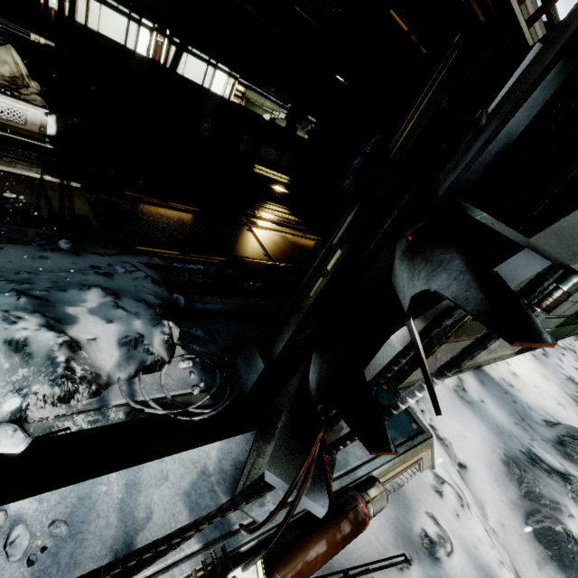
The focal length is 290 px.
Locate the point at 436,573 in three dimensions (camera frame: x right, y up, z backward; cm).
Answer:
(113, -218, -222)

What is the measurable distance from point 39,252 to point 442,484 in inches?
193

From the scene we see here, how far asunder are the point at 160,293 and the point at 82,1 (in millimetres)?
6858

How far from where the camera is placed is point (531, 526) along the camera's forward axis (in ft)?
11.0

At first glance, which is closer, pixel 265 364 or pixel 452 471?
pixel 265 364

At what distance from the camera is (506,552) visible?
10.1ft

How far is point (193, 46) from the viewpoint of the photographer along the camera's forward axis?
7.05 m

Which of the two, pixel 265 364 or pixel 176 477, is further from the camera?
pixel 265 364

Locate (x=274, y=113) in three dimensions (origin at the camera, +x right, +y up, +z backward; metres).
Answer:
(-0.47, 5.55, -9.12)

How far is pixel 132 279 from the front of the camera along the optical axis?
333cm

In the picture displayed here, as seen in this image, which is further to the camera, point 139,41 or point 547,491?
point 139,41

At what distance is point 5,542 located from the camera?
1278mm

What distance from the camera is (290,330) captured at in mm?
2178

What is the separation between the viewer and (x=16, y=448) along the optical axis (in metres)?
1.51

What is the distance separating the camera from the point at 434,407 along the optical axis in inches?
35.6

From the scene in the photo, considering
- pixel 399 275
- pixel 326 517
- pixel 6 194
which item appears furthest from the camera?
pixel 6 194

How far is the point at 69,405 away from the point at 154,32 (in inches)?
318

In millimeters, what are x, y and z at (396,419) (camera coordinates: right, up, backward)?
(1169, -1414, -3131)

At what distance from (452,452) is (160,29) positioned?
31.7 ft

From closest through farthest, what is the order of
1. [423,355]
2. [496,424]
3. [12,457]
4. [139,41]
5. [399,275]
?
[423,355]
[399,275]
[12,457]
[496,424]
[139,41]

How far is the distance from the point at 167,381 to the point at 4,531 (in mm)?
1070

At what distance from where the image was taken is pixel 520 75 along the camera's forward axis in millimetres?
1026

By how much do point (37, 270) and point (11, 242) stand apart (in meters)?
0.62
